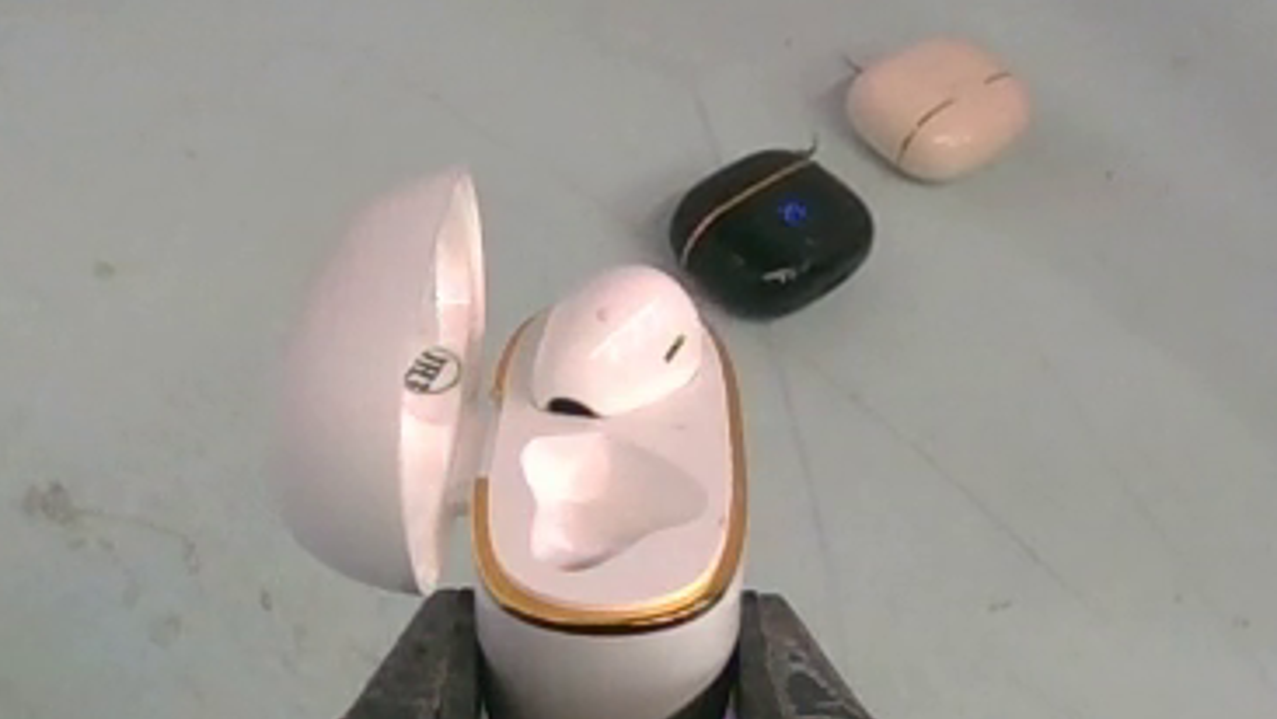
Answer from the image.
Is the width of the white earbud at (622, 340) above 2 in?
1: No 2: Yes
Answer:
1
distance the charging case at (427, 445) and the white earbud at (622, 340)
1: 0.5 in 2: 0.1 in 3: 1.0 in 4: 0.2 in
Answer:
3
Give me the depth of the white earbud at (622, 340).
1: 5.4 in 2: 9.2 in
Answer:
1
